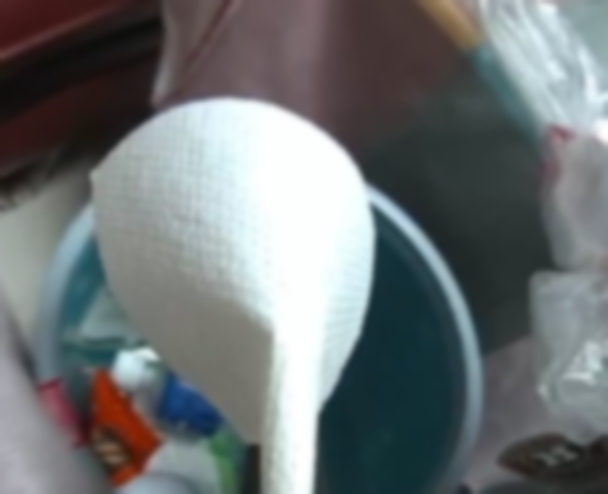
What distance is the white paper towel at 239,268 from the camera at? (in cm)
10.3
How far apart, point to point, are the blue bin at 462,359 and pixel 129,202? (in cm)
23.9
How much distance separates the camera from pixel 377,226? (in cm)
33.9
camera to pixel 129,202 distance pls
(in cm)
11.5
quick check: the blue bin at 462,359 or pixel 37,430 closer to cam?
pixel 37,430
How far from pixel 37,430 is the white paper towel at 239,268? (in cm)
11.0
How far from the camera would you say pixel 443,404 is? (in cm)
30.9
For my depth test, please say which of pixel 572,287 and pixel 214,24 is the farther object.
pixel 214,24
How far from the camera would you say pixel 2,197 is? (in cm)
66.4
